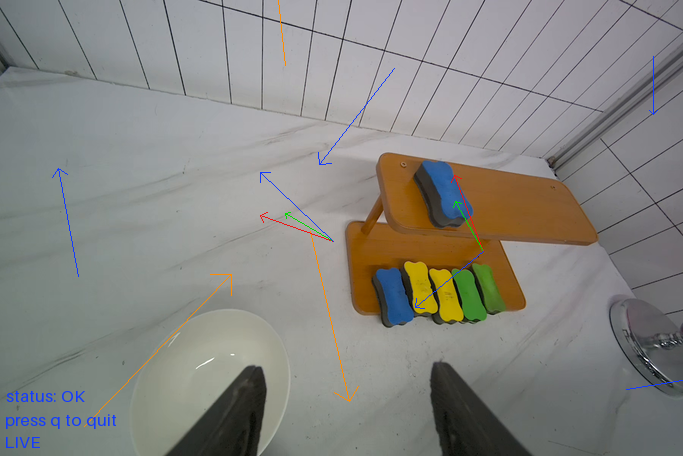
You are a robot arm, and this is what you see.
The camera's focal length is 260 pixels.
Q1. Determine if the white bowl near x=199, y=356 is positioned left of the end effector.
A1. yes

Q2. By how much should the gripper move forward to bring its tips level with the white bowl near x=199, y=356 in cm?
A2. ~12.0 cm

